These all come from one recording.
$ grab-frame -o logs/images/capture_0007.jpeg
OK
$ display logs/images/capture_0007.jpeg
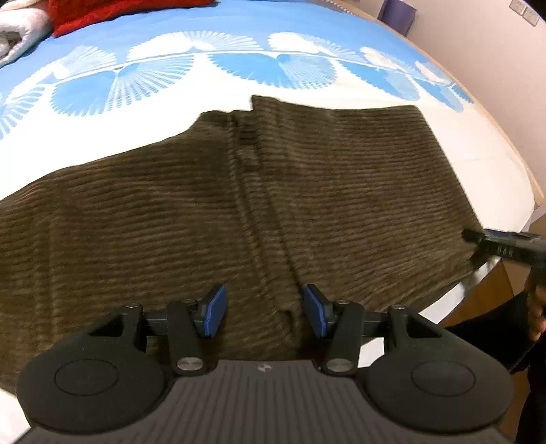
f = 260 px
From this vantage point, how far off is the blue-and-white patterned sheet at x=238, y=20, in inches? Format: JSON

{"result_in": 21.4}

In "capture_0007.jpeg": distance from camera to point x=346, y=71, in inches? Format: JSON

{"result_in": 18.9}

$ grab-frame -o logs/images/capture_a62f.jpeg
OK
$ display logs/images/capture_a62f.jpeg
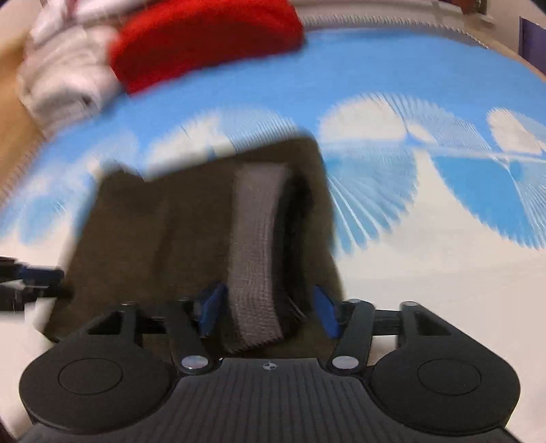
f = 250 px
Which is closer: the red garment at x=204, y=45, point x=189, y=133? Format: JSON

{"result": "point x=189, y=133"}

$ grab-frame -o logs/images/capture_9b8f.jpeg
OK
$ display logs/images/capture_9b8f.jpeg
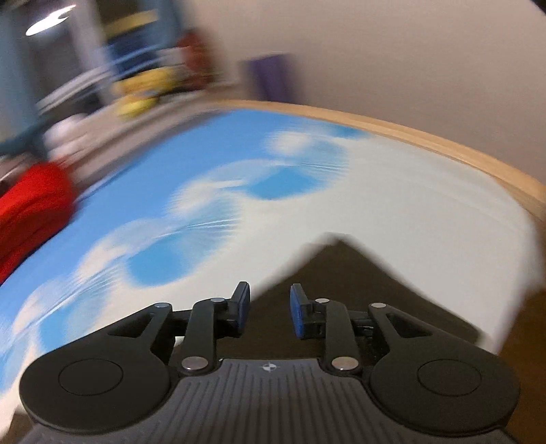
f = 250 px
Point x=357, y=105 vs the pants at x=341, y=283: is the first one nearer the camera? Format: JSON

{"result": false}

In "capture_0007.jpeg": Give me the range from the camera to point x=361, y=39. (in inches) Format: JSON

{"result_in": 26.7}

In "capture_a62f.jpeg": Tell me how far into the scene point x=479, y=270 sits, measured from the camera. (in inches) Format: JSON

{"result_in": 7.6}

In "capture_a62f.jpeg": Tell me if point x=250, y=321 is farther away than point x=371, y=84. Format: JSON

{"result": false}

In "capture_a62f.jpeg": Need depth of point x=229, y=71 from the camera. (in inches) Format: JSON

{"result_in": 23.8}

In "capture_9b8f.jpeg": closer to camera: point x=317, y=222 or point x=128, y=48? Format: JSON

{"result": "point x=317, y=222"}

